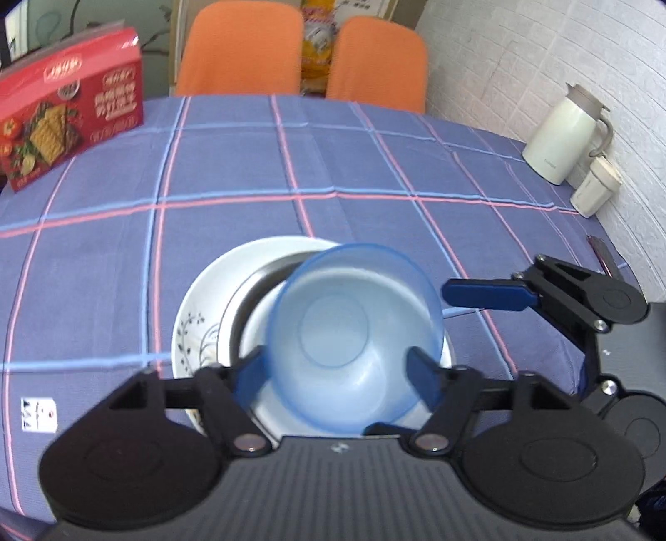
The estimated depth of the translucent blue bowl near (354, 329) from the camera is 0.16 metres.
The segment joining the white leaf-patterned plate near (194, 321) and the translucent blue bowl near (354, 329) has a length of 0.10 metres.
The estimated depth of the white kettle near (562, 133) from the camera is 0.52 metres.
